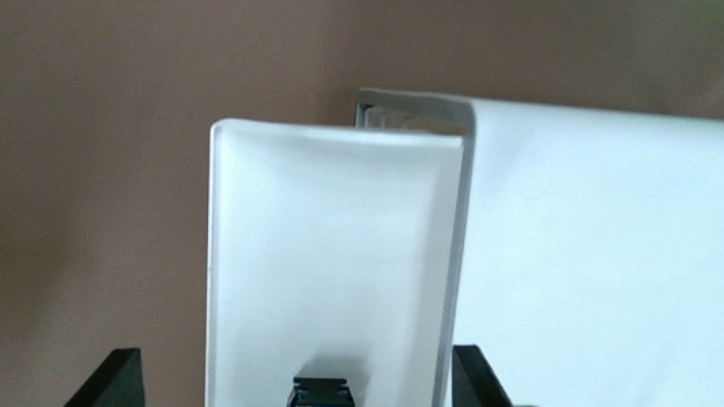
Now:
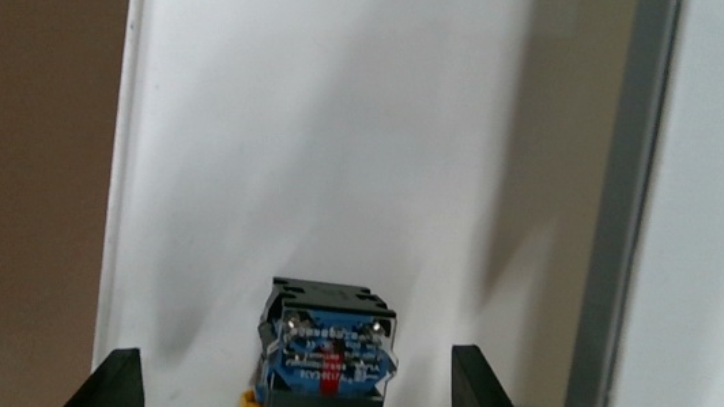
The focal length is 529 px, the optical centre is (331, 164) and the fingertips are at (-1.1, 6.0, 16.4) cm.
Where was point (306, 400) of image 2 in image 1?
out of view
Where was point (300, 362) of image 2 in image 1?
out of view
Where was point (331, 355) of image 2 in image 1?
out of view
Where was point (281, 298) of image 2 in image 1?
[297, 395]
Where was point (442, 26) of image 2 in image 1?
[377, 247]
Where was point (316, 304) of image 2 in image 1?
[313, 402]
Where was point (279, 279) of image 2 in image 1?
[296, 378]
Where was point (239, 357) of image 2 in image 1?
out of view
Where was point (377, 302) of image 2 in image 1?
[347, 395]
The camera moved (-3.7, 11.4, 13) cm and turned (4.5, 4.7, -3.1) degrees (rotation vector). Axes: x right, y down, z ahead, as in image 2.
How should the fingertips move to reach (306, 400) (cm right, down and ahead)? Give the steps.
In image 1: out of view, so can't triangulate
Estimated depth ≈ 14.6 cm
Right of the camera = (x − centre x) × depth ÷ focal length = (306 − 331) × 14.6 ÷ 529 = -0.7 cm
Down from the camera = (y − centre y) × depth ÷ focal length = (400 − 164) × 14.6 ÷ 529 = 6.5 cm
Offset = (right, down, depth) − fingertips = (-0.7, 6.5, 14.6) − (-1.1, 6.0, 16.4) = (0.4, 0.5, -1.8) cm
Would closing now pinch that exact spot? yes
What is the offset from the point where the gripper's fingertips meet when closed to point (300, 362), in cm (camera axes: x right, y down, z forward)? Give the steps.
In image 1: out of view, so can't triangulate
Estimated depth ≈ 14.6 cm
Right of the camera = (x − centre x) × depth ÷ focal length = (300 − 331) × 14.6 ÷ 529 = -0.9 cm
Down from the camera = (y − centre y) × depth ÷ focal length = (362 − 164) × 14.6 ÷ 529 = 5.5 cm
Offset = (right, down, depth) − fingertips = (-0.9, 5.5, 14.6) − (-1.1, 6.0, 16.4) = (0.2, -0.5, -1.8) cm
Would closing now pinch that exact spot? yes
